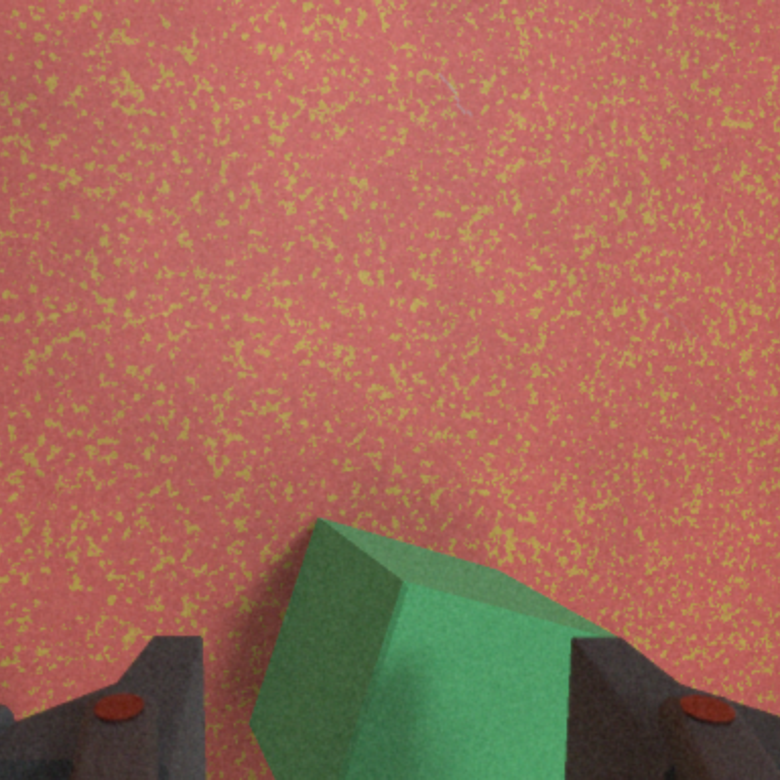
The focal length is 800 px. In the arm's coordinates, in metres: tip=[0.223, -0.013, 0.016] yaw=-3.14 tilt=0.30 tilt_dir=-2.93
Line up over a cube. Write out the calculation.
Cube: at (415, 669)
Spot straight below the gripper: (260, 562)
Offset right in the picture ≈ 0.014 m
Offset up in the picture ≈ -0.005 m
Picture right, in the arm's axes = (cos(yaw), sin(yaw)) = (cos(-3.14), sin(-3.14)) = (-1.000, -0.002)
Picture up, in the arm's axes = (-sin(yaw), cos(yaw)) = (0.002, -1.000)
Move = offset right × picture right + offset up × picture up = 0.014 × (-1.000, -0.002) + (-0.005) × (0.002, -1.000) = (-0.014, 0.005) m
Target = tip + move = (0.223, -0.013) + (-0.014, 0.005) = (0.209, -0.008) m
Distance to move = √((-0.014)² + 0.005²) = 0.015 m
Lined up before the move (within 0.02 m)? 0.015 < 0.02, so yes
